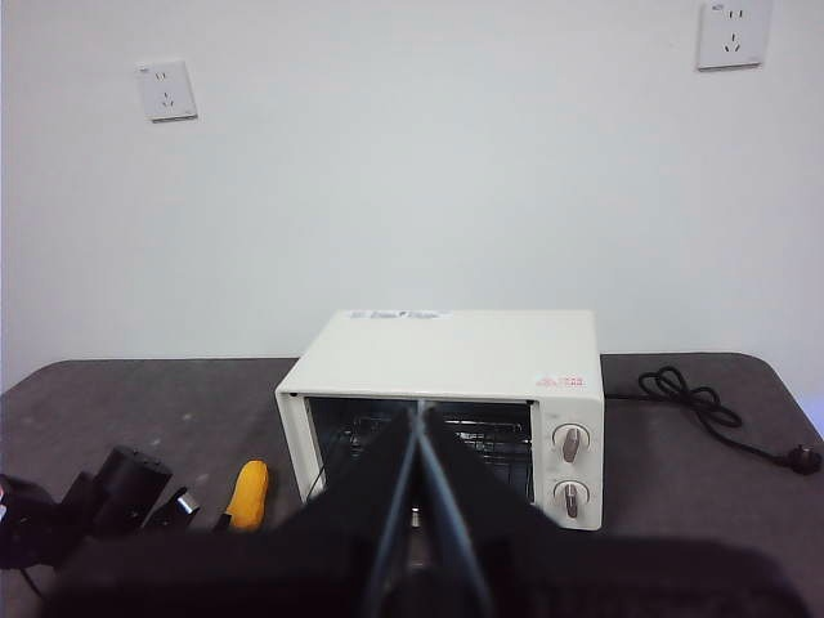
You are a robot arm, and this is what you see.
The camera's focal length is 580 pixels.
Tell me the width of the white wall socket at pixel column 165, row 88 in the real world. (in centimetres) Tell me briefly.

About 8.3 cm.

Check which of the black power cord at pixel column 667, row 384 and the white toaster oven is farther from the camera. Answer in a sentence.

The black power cord, it's more distant.

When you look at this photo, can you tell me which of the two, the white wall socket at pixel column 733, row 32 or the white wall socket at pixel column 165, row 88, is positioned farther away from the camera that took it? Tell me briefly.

Probably the white wall socket at pixel column 165, row 88.

